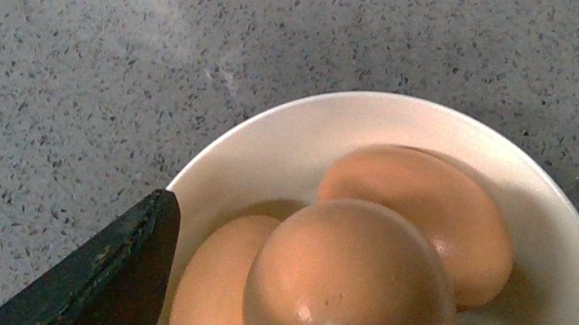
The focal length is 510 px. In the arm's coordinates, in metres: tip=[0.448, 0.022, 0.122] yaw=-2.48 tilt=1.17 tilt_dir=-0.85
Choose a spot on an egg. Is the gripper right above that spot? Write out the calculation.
Egg: at (351, 311)
Going straight down, the gripper lands at: (377, 204)
Offset right in the image ≈ -0.005 m
Offset up in the image ≈ -0.021 m
Image right, in the arm's axes = (cos(yaw), sin(yaw)) = (cos(-2.48), sin(-2.48)) = (-0.789, -0.614)
Image up, in the arm's axes = (-sin(yaw), cos(yaw)) = (0.614, -0.789)
Move = offset right × image right + offset up × image up = -0.005 × (-0.789, -0.614) + (-0.021) × (0.614, -0.789) = (-0.009, 0.020) m
New position = tip + move = (0.448, 0.022) + (-0.009, 0.020) = (0.439, 0.042) m
Distance to move = √((-0.009)² + 0.020²) = 0.022 m
Lined up (within 0.02 m)? 0.022 ≥ 0.02, so no
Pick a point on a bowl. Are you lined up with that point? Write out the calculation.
Bowl: at (277, 161)
Going straight down, the gripper lands at: (377, 204)
Offset right in the image ≈ -0.029 m
Offset up in the image ≈ 0.030 m
Image right, in the arm's axes = (cos(yaw), sin(yaw)) = (cos(-2.48), sin(-2.48)) = (-0.789, -0.614)
Image up, in the arm's axes = (-sin(yaw), cos(yaw)) = (0.614, -0.789)
Move = offset right × image right + offset up × image up = -0.029 × (-0.789, -0.614) + 0.030 × (0.614, -0.789) = (0.041, -0.006) m
New position = tip + move = (0.448, 0.022) + (0.041, -0.006) = (0.489, 0.016) m
Distance to move = √(0.041² + (-0.006)²) = 0.041 m
Lined up (within 0.02 m)? 0.041 ≥ 0.02, so no
